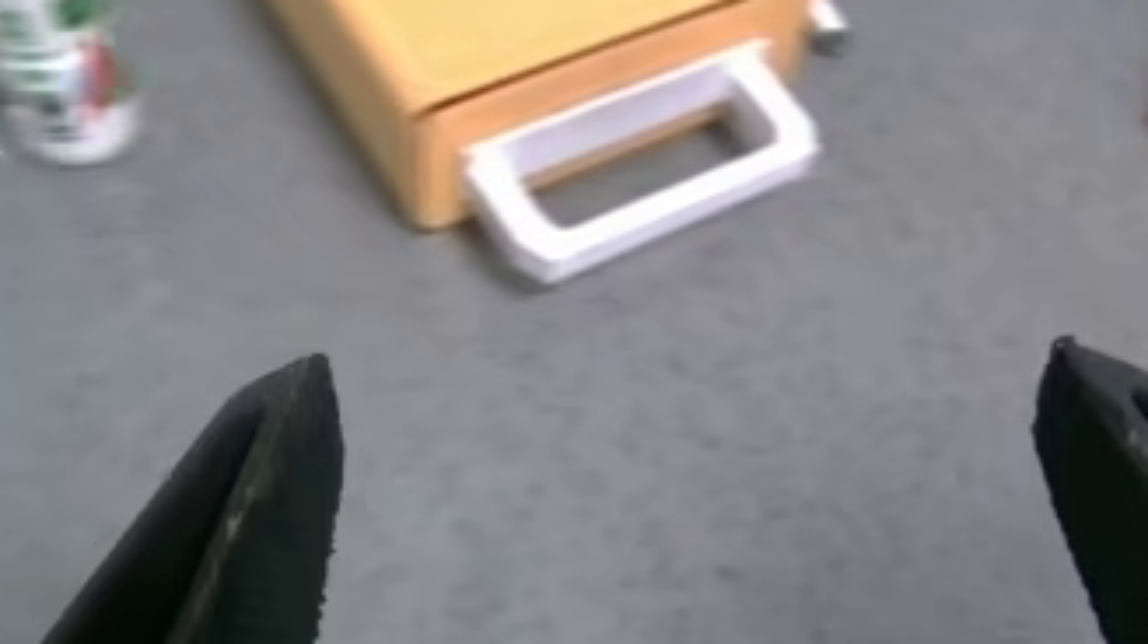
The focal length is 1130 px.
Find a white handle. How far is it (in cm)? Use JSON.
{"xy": [733, 82], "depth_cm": 50.0}
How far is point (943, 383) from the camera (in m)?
0.490
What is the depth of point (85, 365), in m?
0.442
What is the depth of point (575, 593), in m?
0.424
